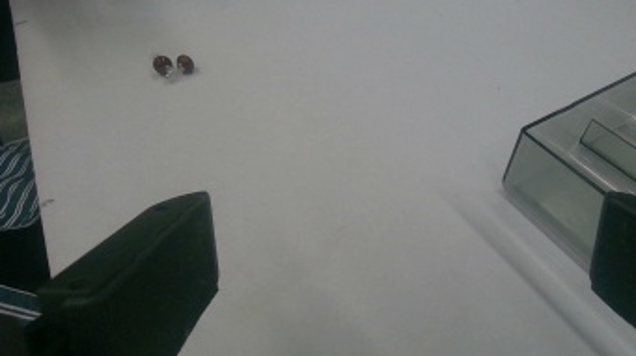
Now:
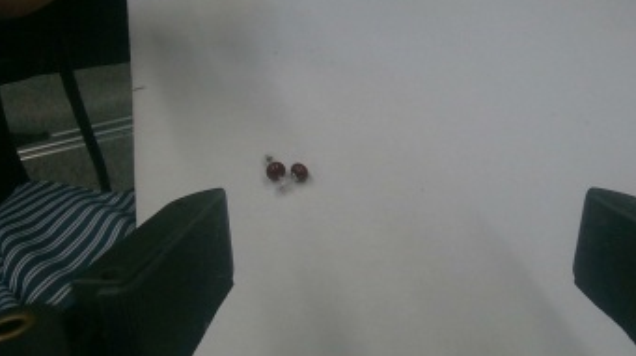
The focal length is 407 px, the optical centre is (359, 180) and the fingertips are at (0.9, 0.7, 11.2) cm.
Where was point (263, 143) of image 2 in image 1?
[149, 47]
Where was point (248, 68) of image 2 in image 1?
[134, 1]
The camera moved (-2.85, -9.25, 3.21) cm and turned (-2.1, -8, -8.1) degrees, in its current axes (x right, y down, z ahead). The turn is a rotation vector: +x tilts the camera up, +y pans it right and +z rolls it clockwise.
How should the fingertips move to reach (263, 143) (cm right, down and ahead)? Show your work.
Same point in image 1: (149, 47)
Lens distortion: small
With the camera's turn undone = (149, 47) rotated by (2.1, 8, 8.1) degrees = (235, 15)
Parallax in y = 15 - 143 = -128 px
Pixels from centre = 15 - 180 = -165 px
Depth = (focal length * move down - pixels from centre * move ahead) / parallax = (407 * (-9.25) - (-165) * 3.21) / (-128) = (-3764.75 - (-529.65)) / (-128) = -3235.1 / (-128) = 25.3 cm
Right of the camera = (x - centre x) * depth / focal length = (263 - 359) * 25.3 / 407 = -6.0 cm
Down from the camera = (y - centre y) * depth / focal length = (143 - 180) * 25.3 / 407 = -2.3 cm
Offset = (right, down, depth) - fingertips = (-6.0, -2.3, 25.3) - (0.9, 0.7, 11.2) = (-6.9, -3.0, 14.1) cm
Would the fingertips close on that exact spot? no
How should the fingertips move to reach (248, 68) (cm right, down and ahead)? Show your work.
Same point in image 1: (134, 1)
Lens distortion: small
With the camera's turn undone = (134, 1) rotated by (2.1, 8, 8.1) degrees = (226, -31)
Parallax in y = -31 - 68 = -99 px
Pixels from centre = -31 - 180 = -211 px
Depth = (focal length * move down - pixels from centre * move ahead) / parallax = (407 * (-9.25) - (-211) * 3.21) / (-99) = (-3764.75 - (-677.31)) / (-99) = -3087.44 / (-99) = 31.2 cm
Right of the camera = (x - centre x) * depth / focal length = (248 - 359) * 31.2 / 407 = -8.5 cm
Down from the camera = (y - centre y) * depth / focal length = (68 - 180) * 31.2 / 407 = -8.6 cm
Offset = (right, down, depth) - fingertips = (-8.5, -8.6, 31.2) - (0.9, 0.7, 11.2) = (-9.4, -9.3, 20.0) cm
Would the fingertips close on that exact spot? no
